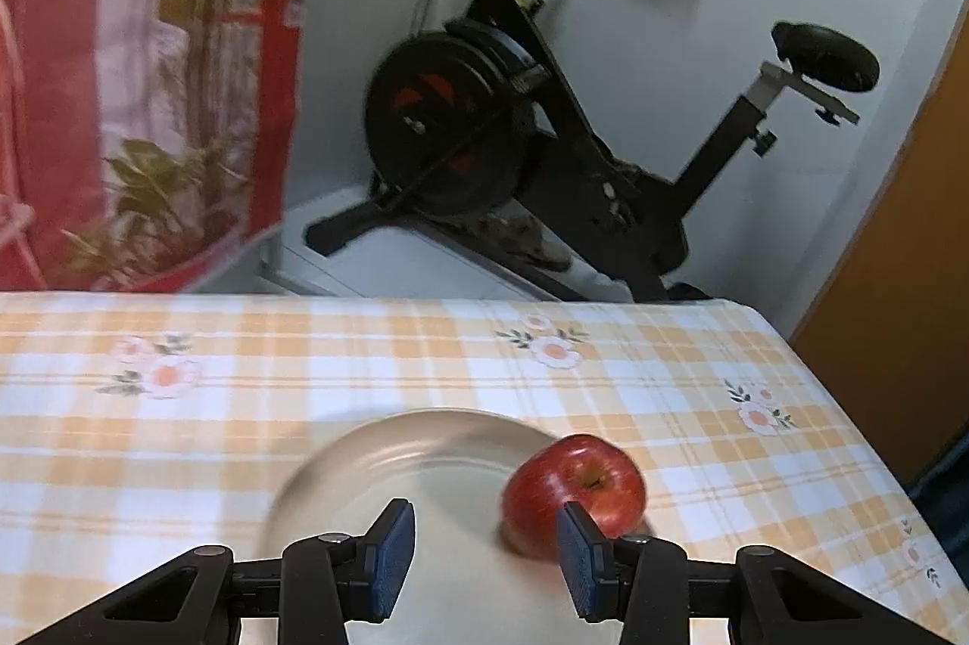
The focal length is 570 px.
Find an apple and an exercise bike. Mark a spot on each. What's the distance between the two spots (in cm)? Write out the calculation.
Apple: pixel (584, 469), depth ≈ 25.5 cm
Exercise bike: pixel (458, 145), depth ≈ 120.0 cm
Gap across the image ≈ 57.9 cm
Depth gap = 120.0 - 25.5 = 94.5 cm
Distance = √(gap across the image² + depth gap²) = √(57.9² + 94.5²) = 110.8 cm
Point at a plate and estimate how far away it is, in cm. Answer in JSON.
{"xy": [475, 606], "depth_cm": 25.3}
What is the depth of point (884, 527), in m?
0.351
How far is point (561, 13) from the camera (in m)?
1.188
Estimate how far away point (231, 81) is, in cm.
67.4
